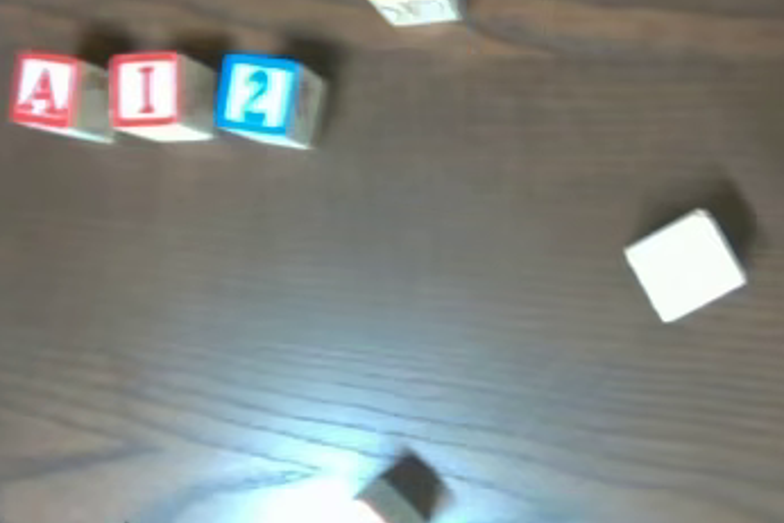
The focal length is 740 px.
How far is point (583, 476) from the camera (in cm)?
29.7
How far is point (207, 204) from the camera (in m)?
0.326
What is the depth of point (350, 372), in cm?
31.5
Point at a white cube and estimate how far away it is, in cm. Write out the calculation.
Position in the image: (680, 259)
Edges: (643, 289), (729, 242)
Apparent span = √((729 - 643)² + (289 - 242)²) = 98 px
Real span ≈ 3.3 cm
Distance = focal length · real span / apparent span = 740 · 3.3 / 98 = 24.9 cm
